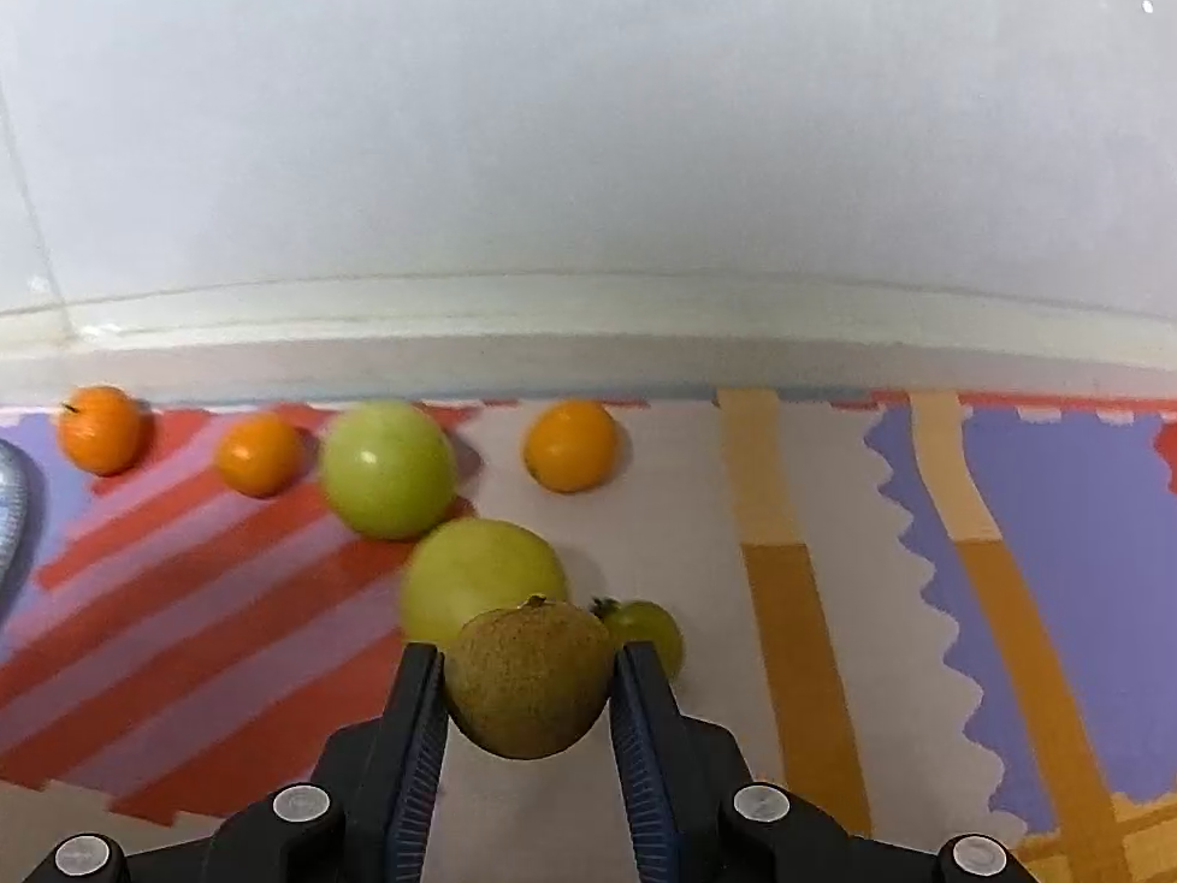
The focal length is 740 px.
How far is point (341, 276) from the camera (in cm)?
30.1
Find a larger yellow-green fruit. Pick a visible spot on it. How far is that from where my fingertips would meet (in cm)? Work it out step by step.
Where the fingertips would meet: pixel (534, 669), depth ≈ 12.9 cm
Larger yellow-green fruit: pixel (473, 568), depth ≈ 20.1 cm
Ahead = object depth − fingertip depth = 20.1 − 12.9 = 7.2 cm
Right of the fingertips ≈ -1.6 cm
Down from the fingertips ≈ -0.8 cm
Distance = √(ahead² + right² + down²) = √(7.2² + (-1.6)² + (-0.8)²) = 7.4 cm
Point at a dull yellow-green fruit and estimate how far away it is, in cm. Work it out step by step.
Pixel: (527, 676)
Opposite edges: (512, 609), (554, 754)
Size in pixels = √((554 − 512)² + (754 − 609)²) = 151 px
Physical size ≈ 2.4 cm
Depth = focal length × physical size ÷ size in pixels = 740 × 2.4 ÷ 151 = 11.8 cm
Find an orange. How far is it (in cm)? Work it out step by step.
Pixel: (574, 437)
Opposite edges: (525, 446), (617, 446)
Size in pixels = 617 − 525 = 92 px
Physical size ≈ 3.4 cm
Depth = focal length × physical size ÷ size in pixels = 740 × 3.4 ÷ 92 = 27.3 cm
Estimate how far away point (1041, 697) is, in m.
0.198
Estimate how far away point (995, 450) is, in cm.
28.3
